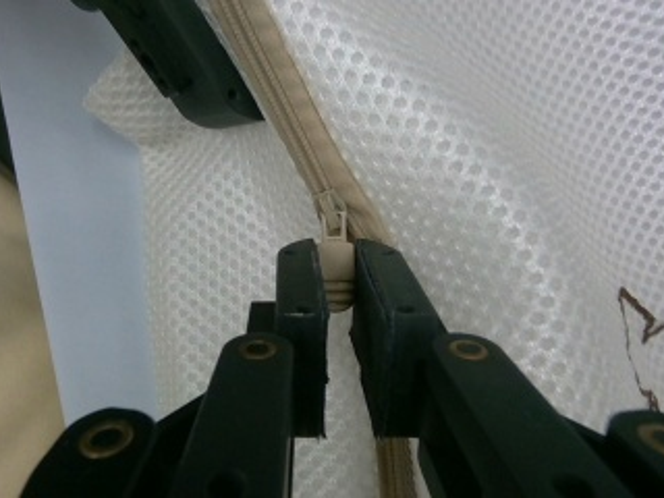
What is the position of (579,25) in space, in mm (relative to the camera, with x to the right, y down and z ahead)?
(83, -75, 157)

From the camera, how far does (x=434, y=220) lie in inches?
3.69

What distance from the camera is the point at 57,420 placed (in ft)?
0.537

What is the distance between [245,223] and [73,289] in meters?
0.068

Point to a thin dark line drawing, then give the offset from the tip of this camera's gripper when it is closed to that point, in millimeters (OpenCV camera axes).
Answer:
(648,330), offset (99, 19, 36)

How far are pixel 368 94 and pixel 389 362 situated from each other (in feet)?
0.170

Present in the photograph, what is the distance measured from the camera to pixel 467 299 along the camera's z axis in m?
0.095

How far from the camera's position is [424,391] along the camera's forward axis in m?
0.074

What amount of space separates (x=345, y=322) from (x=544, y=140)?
0.321ft

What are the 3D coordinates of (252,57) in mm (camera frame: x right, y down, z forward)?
(-16, -39, 89)

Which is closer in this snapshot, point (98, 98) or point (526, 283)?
point (526, 283)

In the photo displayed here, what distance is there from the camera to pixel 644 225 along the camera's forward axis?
0.152 m

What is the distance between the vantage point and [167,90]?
118 millimetres

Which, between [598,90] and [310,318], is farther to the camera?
[598,90]

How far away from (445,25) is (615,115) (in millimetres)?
64

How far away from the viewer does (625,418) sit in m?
0.060

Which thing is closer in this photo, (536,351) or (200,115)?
(536,351)

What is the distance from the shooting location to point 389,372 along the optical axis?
7.4cm
